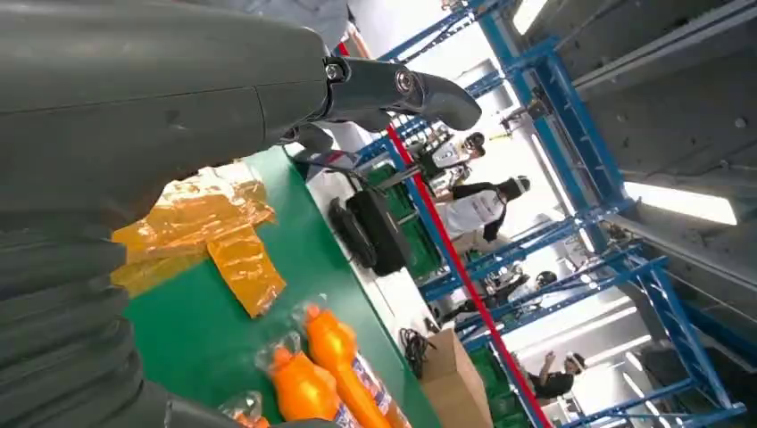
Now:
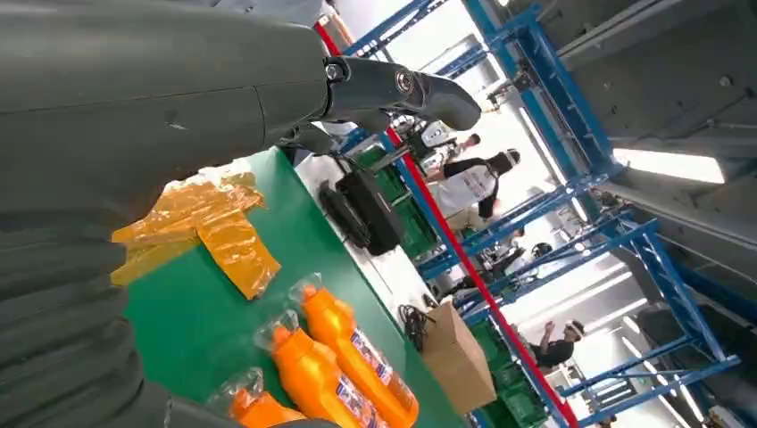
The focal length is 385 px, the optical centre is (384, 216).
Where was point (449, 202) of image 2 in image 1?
[456, 224]
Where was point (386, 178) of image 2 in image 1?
[394, 196]
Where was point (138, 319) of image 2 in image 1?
[142, 335]
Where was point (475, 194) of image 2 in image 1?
[482, 218]
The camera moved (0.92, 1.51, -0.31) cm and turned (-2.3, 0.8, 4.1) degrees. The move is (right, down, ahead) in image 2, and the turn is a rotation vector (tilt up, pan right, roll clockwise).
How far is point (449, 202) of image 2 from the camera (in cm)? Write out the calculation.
Same point in image 1: (456, 224)
Lens distortion: small
Corrected for the turn = (456, 224) rotated by (2.3, -0.8, -4.1) degrees = (450, 204)
Shift in y = 204 - 202 = 2 px, too small to triangulate
Depth ≈ 282.4 cm
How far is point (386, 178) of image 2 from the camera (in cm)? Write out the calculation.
Same point in image 1: (394, 196)
Lens distortion: small
Corrected for the turn = (394, 196) rotated by (2.3, -0.8, -4.1) degrees = (387, 180)
Shift in y = 180 - 178 = 2 px, too small to triangulate
Depth ≈ 258.5 cm
